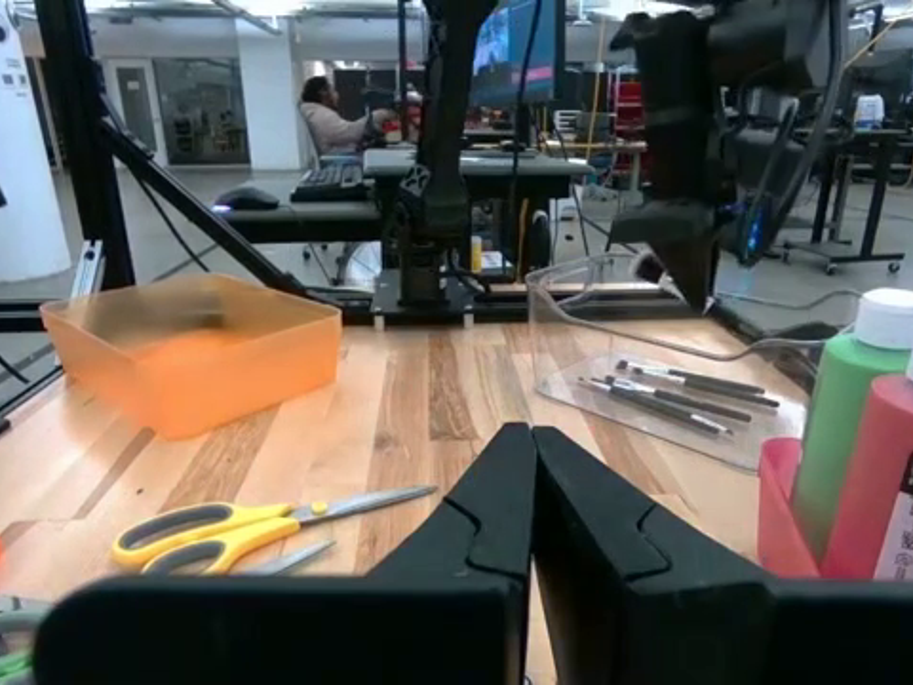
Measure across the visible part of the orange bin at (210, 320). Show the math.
True size: about 26.0 cm
Opposite edges: (74, 379), (339, 325)
Size in the image = sqrt((339 - 74)^2 + (379 - 325)^2) = 270 px
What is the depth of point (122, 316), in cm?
64.9
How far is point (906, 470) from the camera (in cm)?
24.3
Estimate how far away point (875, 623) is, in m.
0.036
